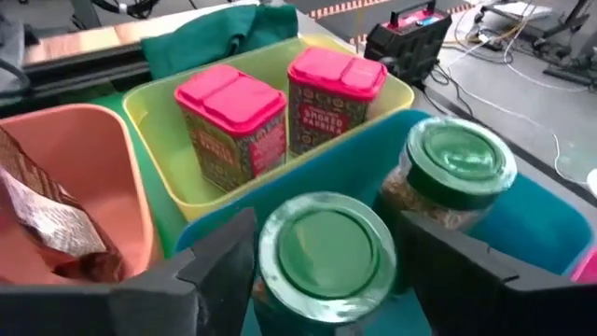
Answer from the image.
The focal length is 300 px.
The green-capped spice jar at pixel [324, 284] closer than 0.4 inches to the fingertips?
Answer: no
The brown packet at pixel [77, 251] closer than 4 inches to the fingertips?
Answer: no
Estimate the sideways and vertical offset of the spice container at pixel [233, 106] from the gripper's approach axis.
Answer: 2.1 inches left and 1.0 inches up
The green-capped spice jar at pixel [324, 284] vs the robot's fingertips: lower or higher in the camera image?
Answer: lower
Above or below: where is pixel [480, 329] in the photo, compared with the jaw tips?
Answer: below
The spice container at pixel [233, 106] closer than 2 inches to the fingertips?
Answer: no
